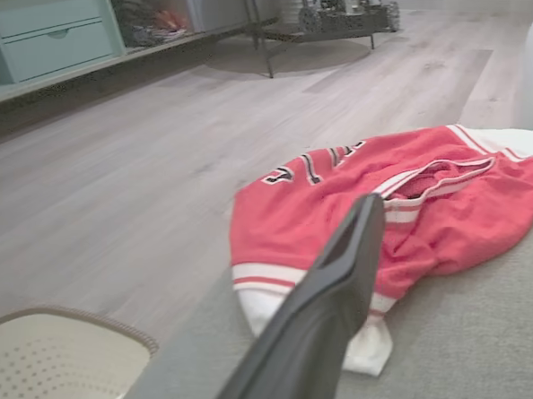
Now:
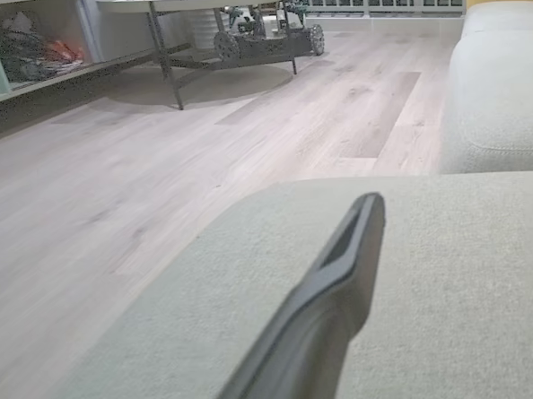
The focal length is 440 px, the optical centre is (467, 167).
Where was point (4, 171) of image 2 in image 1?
[122, 125]
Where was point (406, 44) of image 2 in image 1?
[478, 22]
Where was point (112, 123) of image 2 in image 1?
[211, 87]
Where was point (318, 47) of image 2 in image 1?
[394, 23]
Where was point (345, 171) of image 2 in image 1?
hidden
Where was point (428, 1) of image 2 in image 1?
out of view
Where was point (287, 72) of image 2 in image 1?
[365, 47]
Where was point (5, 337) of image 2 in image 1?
[131, 264]
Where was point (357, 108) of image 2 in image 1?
[432, 82]
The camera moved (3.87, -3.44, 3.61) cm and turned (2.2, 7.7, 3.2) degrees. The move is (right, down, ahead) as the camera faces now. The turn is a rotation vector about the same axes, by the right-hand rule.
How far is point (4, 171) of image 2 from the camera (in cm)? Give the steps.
In image 1: (122, 125)
Lens distortion: too large to triangulate
Depth by eye ≈ 137.4 cm
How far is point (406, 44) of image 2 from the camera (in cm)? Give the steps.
In image 1: (478, 22)
Lens distortion: small
Without the rotation = (478, 22) rotated by (-2.2, -7.7, -3.2) degrees = (411, 41)
Shift in x = 411 - 406 = 5 px, too small to triangulate
Depth by eye ≈ 340.6 cm
